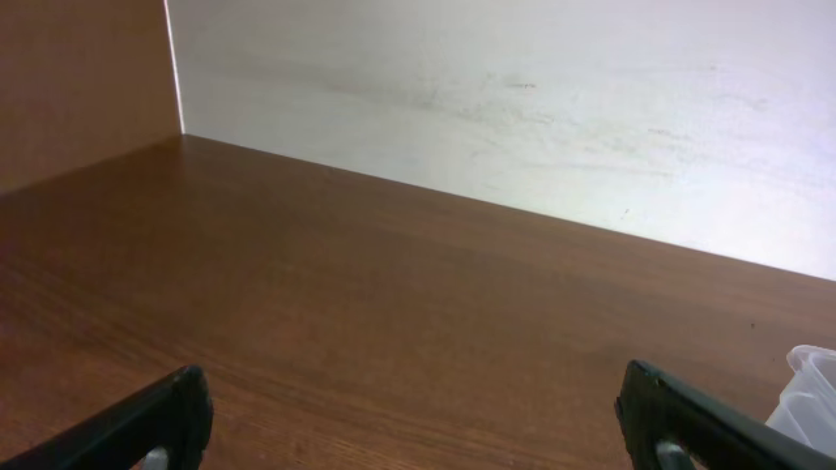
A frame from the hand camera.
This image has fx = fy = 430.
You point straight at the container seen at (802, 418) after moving 21.8 cm right and 12.6 cm down.
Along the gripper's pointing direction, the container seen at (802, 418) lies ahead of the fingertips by 9.9 cm.
